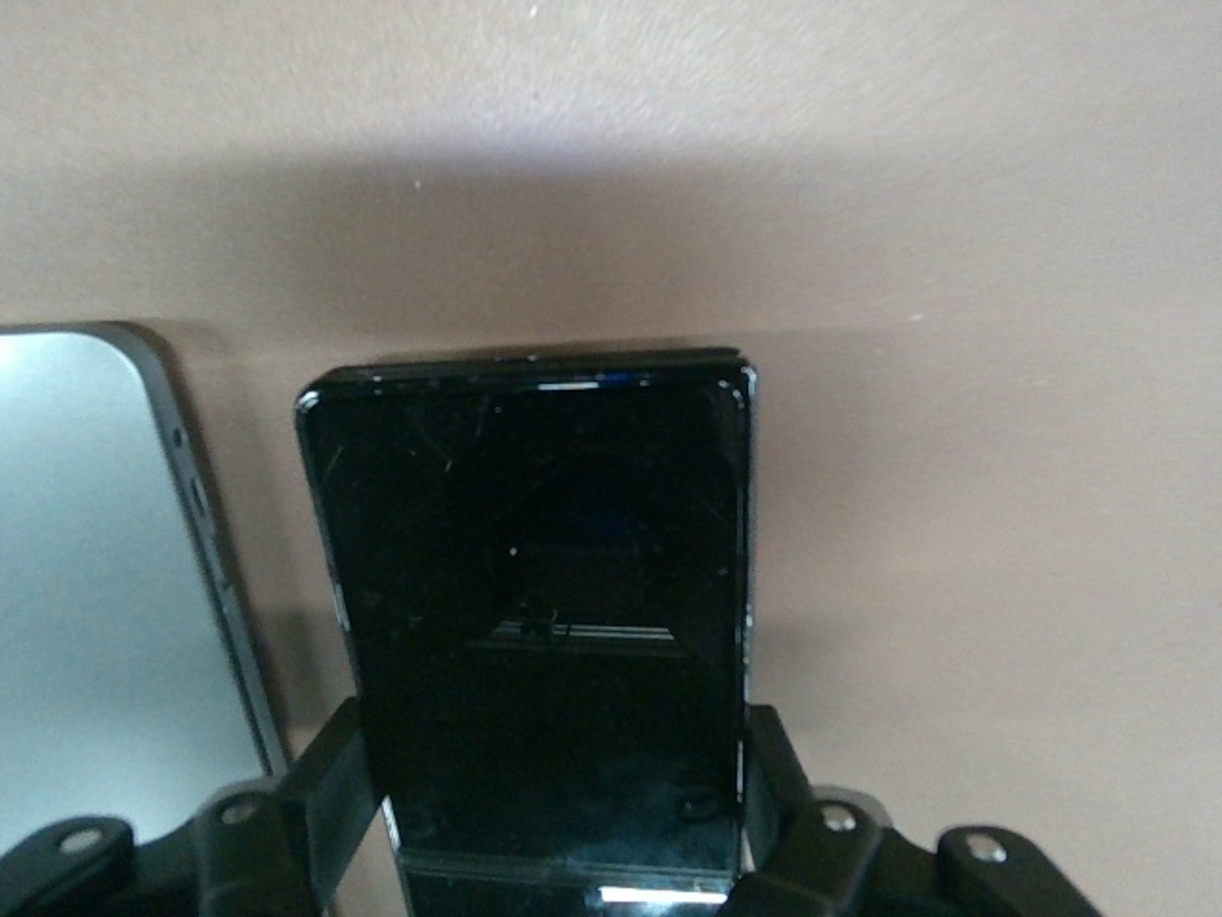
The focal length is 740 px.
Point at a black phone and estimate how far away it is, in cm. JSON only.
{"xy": [537, 516], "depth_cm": 11.7}
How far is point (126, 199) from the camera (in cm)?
12.3
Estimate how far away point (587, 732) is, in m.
0.13
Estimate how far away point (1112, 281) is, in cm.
13.2
